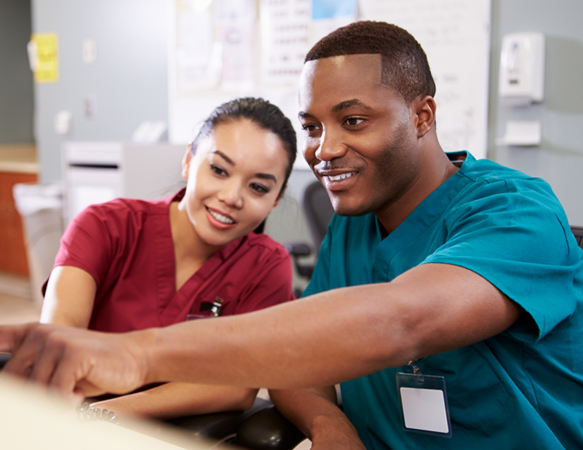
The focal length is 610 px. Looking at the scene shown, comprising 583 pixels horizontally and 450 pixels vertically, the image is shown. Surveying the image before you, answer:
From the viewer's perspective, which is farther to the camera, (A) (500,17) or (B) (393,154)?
(A) (500,17)

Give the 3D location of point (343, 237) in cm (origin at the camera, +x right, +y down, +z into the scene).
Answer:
(9, 2, 108)

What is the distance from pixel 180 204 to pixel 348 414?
1.74ft

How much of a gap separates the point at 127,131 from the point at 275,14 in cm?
122

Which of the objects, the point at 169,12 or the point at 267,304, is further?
the point at 169,12

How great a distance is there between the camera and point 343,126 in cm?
89

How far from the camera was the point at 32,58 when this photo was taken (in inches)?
165

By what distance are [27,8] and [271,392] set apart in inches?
201

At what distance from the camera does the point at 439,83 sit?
8.31 ft

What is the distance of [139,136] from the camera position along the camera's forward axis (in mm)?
3476

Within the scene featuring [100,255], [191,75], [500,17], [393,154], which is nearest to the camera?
[393,154]

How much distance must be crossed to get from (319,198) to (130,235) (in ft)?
4.78

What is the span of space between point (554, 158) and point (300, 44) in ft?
4.17

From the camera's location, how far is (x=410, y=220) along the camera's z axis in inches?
37.2

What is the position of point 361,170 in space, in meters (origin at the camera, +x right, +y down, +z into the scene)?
(0.10, -0.08, 0.91)

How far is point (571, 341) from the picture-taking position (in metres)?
0.82

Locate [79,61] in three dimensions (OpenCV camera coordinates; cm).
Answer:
(-136, -105, 388)

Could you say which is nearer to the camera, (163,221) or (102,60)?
(163,221)

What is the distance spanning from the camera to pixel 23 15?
5.11 m

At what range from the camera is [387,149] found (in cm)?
90

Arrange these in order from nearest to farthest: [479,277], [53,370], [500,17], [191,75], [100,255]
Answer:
[53,370] < [479,277] < [100,255] < [500,17] < [191,75]

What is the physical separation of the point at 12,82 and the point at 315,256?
11.7 feet

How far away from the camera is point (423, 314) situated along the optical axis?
579mm
